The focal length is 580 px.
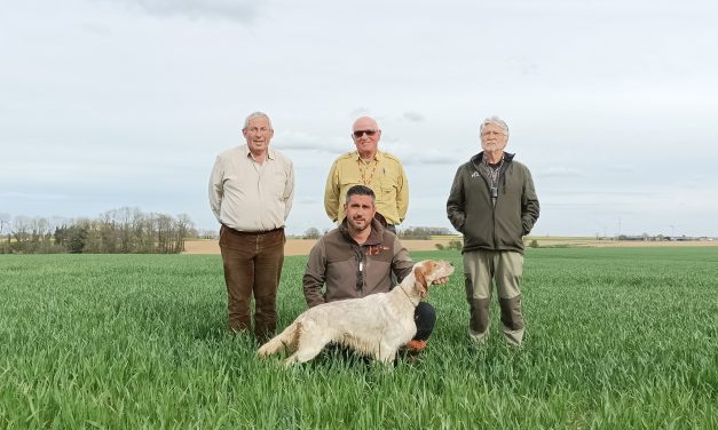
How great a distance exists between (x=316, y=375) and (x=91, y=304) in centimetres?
698

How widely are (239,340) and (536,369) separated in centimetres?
302

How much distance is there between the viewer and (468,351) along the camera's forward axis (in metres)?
6.41

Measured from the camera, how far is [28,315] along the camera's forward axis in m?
8.71

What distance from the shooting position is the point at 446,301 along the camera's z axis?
1197 centimetres

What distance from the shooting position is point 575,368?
5.30 meters

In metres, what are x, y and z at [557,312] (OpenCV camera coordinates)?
(3.58, 1.77, 10.46)

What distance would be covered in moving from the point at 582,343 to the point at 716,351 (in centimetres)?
133

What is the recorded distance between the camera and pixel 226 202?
663cm

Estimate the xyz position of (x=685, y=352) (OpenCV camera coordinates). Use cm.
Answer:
(348, 147, 618)

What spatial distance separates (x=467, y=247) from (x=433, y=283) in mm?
1718

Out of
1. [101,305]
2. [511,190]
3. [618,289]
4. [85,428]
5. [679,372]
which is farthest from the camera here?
[618,289]

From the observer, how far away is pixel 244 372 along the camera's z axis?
498cm

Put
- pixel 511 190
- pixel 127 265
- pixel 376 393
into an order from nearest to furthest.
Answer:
pixel 376 393 → pixel 511 190 → pixel 127 265

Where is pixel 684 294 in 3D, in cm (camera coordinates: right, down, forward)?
(854, 209, 1521)

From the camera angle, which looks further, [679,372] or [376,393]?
[679,372]

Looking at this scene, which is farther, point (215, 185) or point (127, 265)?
point (127, 265)

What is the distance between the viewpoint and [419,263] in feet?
16.9

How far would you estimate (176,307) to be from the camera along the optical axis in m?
9.98

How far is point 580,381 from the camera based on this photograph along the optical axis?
16.0ft

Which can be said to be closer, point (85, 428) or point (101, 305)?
point (85, 428)

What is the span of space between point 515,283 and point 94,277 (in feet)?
53.6

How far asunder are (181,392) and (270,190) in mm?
2984
